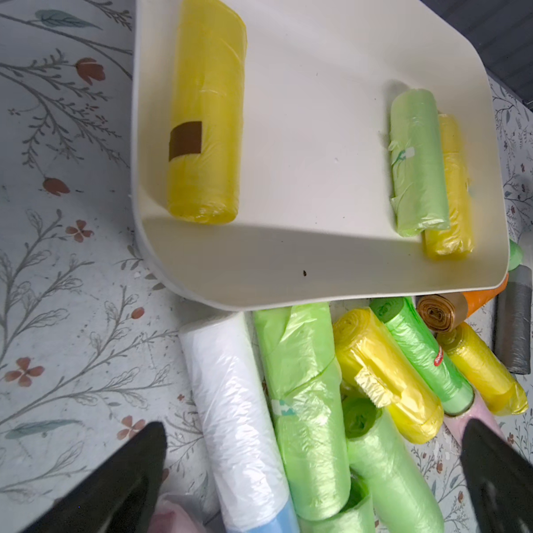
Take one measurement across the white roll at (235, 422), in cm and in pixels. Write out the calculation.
True span ~ 4.0 cm
Edge pixels: (202, 431), (269, 414)
Span in the image = sqrt((269 - 202)**2 + (431 - 414)**2) = 69 px
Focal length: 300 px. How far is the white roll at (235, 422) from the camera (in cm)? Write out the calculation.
Depth = focal length * true span / span in the image = 300 * 4.0 / 69 = 17.4 cm
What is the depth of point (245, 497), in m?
0.176
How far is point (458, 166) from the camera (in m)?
0.340
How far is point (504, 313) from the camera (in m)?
0.432
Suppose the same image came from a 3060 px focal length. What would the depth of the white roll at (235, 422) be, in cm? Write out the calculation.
Depth = focal length * true span / span in the image = 3060 * 4.0 / 69 = 177.4 cm
